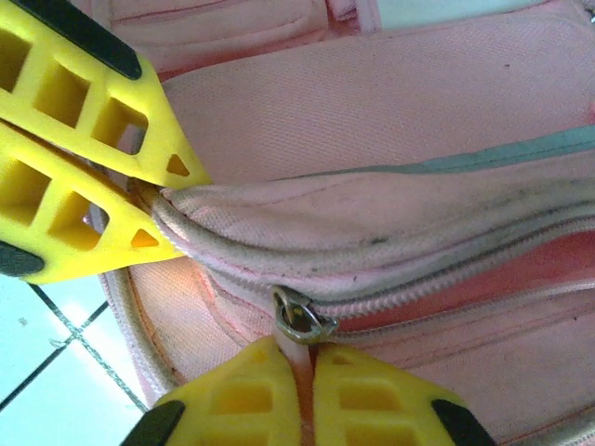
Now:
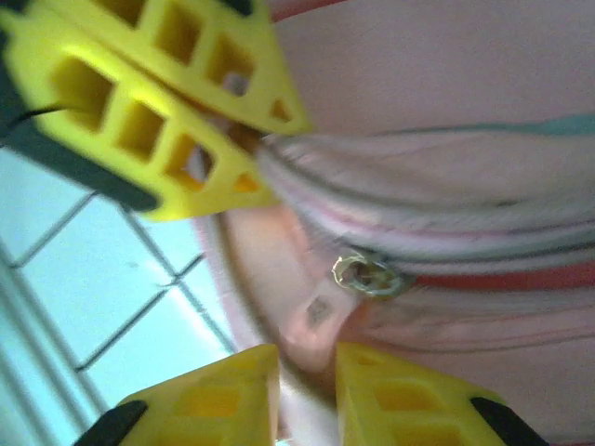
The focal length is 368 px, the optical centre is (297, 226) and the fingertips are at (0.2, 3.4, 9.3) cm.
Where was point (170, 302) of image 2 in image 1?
[71, 358]
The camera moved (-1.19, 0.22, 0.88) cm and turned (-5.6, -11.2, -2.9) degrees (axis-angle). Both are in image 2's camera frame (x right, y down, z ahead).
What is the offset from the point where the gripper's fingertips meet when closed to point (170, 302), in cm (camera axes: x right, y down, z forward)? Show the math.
In image 1: (71, 358)
Lens distortion: small, but the shift is too small to rely on once the turn is undone
Depth ≈ 25.9 cm
Right of the camera = (x − centre x) × depth ÷ focal length = (170 − 297) × 25.9 ÷ 368 = -8.9 cm
Down from the camera = (y − centre y) × depth ÷ focal length = (302 − 226) × 25.9 ÷ 368 = 5.3 cm
Offset = (right, down, depth) − fingertips = (-8.9, 5.3, 25.9) − (0.2, 3.4, 9.3) = (-9.1, 1.9, 16.6) cm
Between the fingers? no
